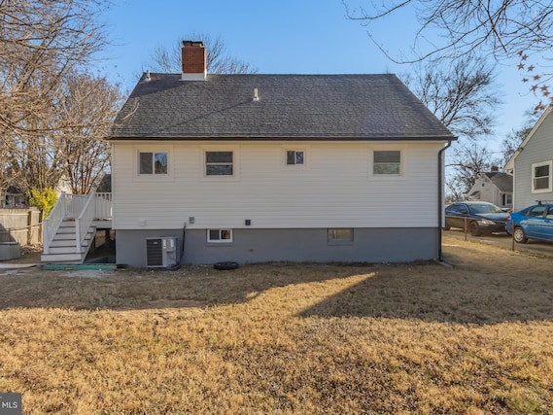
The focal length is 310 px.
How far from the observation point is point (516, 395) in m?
2.94

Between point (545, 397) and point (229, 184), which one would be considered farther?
point (229, 184)

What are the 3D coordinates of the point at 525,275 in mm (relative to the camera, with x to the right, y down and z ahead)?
(6118, 1676, 7832)

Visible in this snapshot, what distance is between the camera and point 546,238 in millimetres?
11737

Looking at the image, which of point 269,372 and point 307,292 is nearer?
point 269,372

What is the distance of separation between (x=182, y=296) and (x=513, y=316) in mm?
5735

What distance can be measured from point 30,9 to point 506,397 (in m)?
8.11

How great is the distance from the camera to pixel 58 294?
19.6 ft

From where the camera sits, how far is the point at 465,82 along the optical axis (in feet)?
76.7

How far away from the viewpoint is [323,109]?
10.4 m

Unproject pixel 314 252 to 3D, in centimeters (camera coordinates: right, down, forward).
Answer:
(114, 136, 943)

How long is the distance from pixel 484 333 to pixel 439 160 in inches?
251

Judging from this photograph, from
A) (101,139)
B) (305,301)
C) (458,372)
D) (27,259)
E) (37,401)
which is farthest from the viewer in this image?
(27,259)

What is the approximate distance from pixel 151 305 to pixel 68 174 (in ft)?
56.6

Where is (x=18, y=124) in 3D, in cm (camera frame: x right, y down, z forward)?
(-534, -171, 618)

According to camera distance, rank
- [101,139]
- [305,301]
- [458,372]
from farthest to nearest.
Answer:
[101,139]
[305,301]
[458,372]

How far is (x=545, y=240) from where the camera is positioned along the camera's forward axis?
11800 mm

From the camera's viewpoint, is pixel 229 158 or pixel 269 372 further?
pixel 229 158

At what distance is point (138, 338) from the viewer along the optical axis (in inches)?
159

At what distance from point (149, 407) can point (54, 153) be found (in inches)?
569

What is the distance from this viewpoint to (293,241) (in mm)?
9378

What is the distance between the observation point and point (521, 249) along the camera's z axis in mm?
11621

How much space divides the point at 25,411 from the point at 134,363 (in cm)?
99
